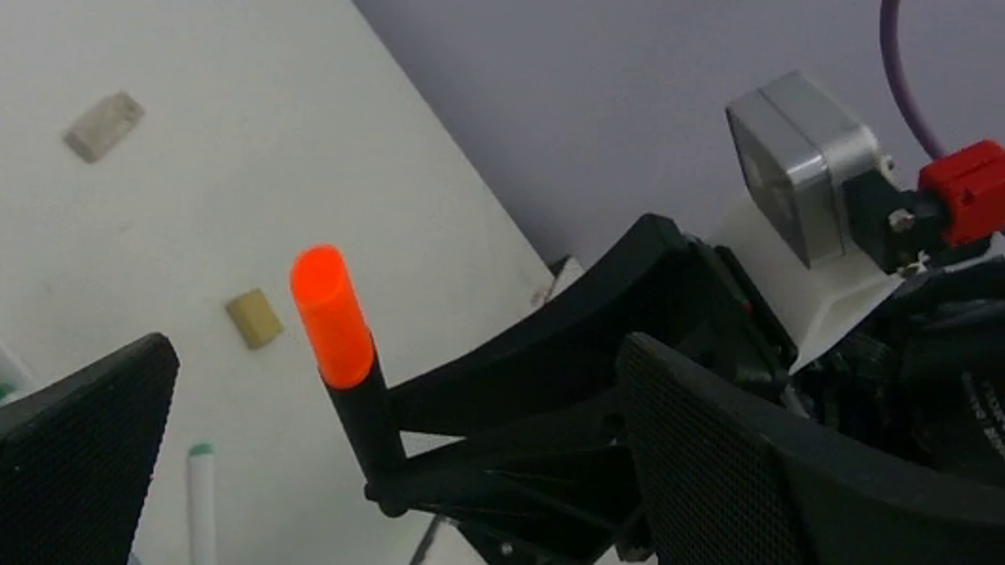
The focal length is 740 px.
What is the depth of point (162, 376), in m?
0.140
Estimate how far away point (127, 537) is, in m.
0.125
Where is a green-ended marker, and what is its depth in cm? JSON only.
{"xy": [201, 537], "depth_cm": 37.3}
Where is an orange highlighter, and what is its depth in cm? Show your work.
Location: (321, 281)
Edge pixels: (321, 371), (375, 352)
Apparent span = √((375 − 321)² + (371 − 352)²) = 57 px
True span ≈ 1.7 cm
Depth = focal length × true span / apparent span = 740 × 1.7 / 57 = 22.1 cm
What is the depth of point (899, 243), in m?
0.187
